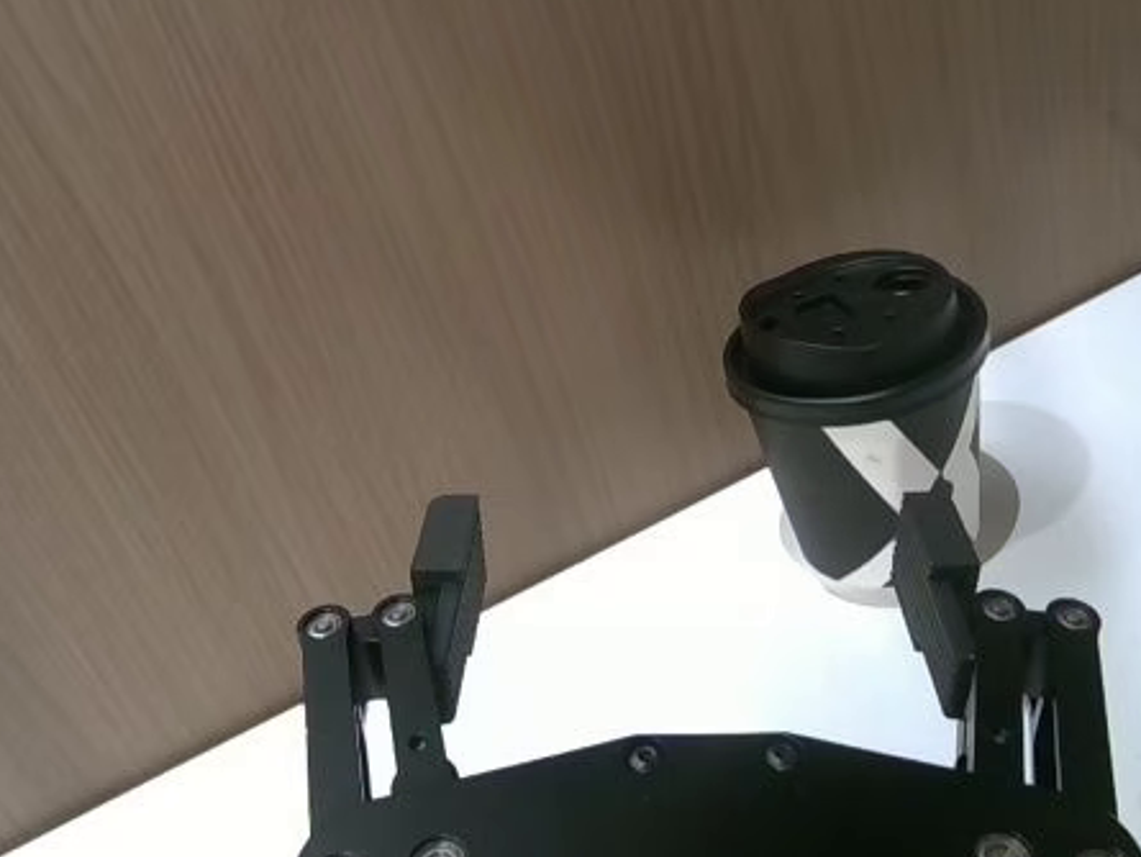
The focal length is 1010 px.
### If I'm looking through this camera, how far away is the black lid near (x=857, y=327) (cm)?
32cm.

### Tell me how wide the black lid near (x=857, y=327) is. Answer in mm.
86mm.

